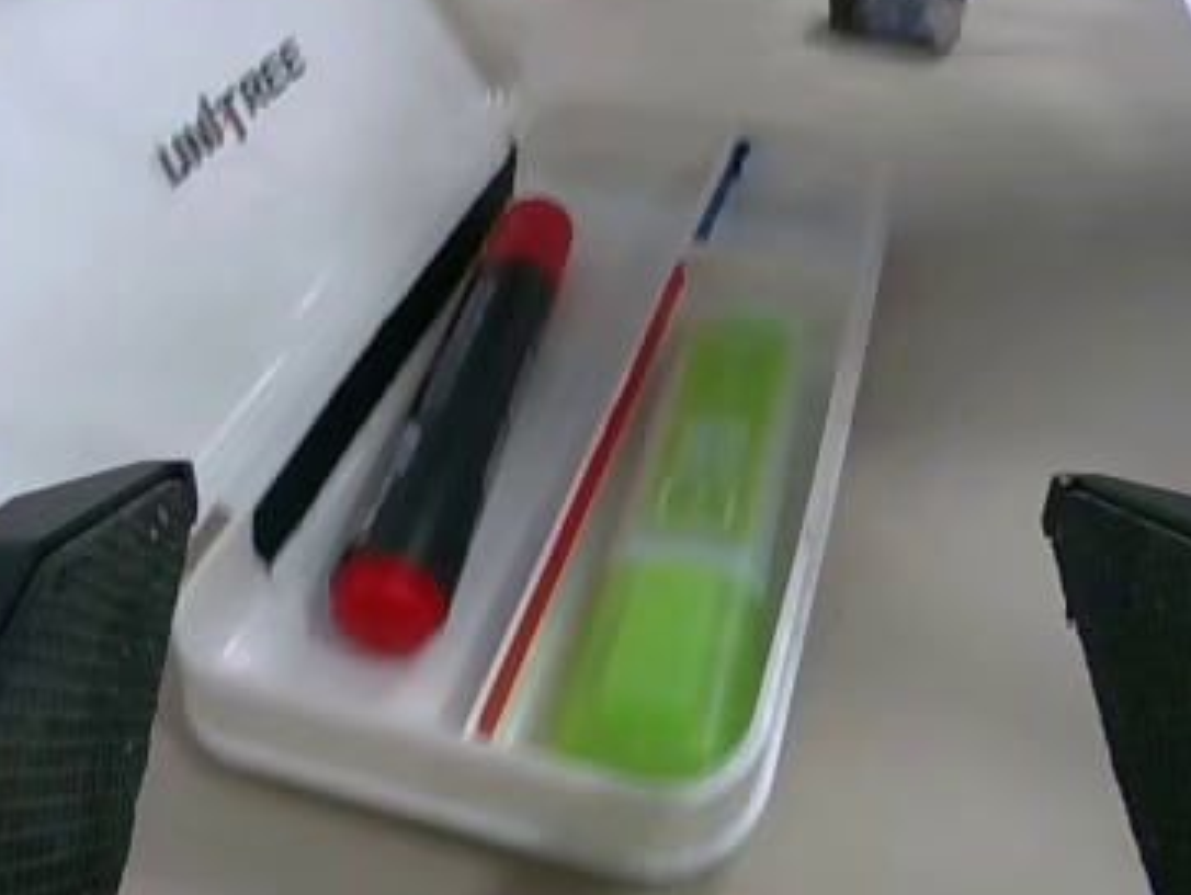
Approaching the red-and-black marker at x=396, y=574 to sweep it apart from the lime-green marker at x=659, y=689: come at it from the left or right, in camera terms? right
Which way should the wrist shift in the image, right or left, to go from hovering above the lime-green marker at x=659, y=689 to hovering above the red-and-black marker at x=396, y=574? left
